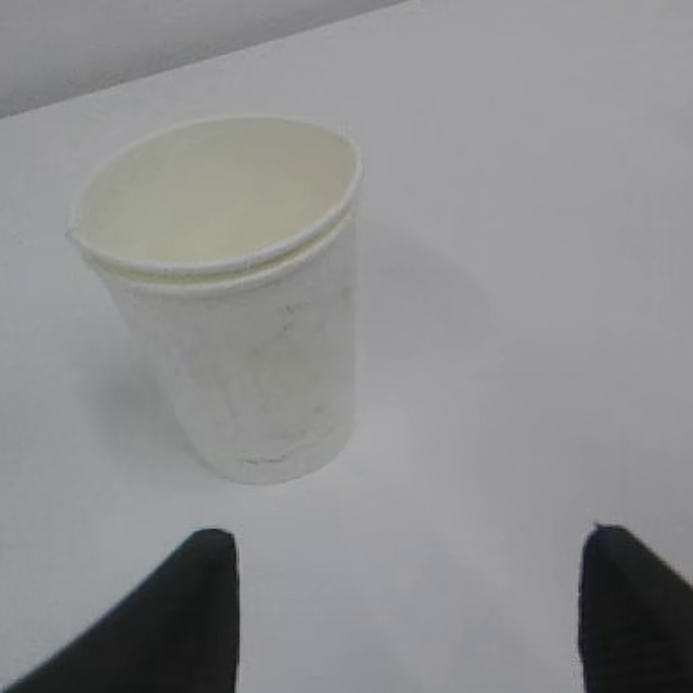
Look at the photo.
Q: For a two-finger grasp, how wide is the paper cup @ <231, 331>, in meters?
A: Something like 0.064 meters.
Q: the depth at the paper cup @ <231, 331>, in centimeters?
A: The camera is 20.6 centimeters from the paper cup @ <231, 331>.
